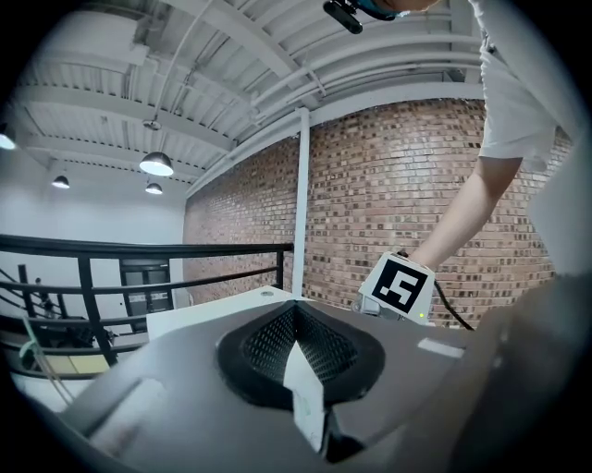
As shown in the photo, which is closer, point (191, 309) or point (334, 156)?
point (191, 309)

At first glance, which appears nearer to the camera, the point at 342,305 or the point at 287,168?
the point at 342,305

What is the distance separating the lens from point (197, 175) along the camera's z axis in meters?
3.526

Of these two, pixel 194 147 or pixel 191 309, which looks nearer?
pixel 191 309

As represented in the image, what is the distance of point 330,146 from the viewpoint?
131.2cm

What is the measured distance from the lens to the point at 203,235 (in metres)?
3.190

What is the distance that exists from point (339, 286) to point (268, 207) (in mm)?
1269

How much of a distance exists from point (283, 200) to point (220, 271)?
6.504 ft

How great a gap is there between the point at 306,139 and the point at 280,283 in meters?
1.503

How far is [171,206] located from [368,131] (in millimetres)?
6147

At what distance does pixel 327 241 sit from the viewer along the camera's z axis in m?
1.288

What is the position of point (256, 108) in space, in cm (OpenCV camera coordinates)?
(-53.6, -173.1, 149.7)

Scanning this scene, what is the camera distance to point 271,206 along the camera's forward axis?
5.759 feet

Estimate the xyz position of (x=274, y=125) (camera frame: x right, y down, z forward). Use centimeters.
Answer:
(-29.0, -148.0, 159.9)

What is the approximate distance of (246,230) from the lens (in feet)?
6.712

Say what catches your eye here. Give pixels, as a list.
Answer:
- small white strip [441,348]

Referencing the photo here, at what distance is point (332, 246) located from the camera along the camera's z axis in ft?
4.121

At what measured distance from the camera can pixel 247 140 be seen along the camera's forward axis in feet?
6.370
